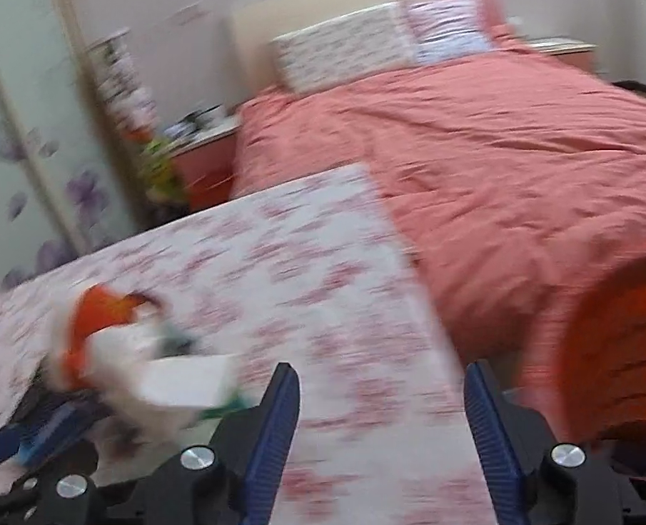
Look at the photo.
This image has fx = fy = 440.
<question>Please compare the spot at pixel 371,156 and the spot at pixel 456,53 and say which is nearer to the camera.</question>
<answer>the spot at pixel 371,156</answer>
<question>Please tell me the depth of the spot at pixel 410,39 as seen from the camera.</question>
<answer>about 202 centimeters</answer>
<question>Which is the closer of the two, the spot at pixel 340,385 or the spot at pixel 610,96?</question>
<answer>the spot at pixel 340,385</answer>
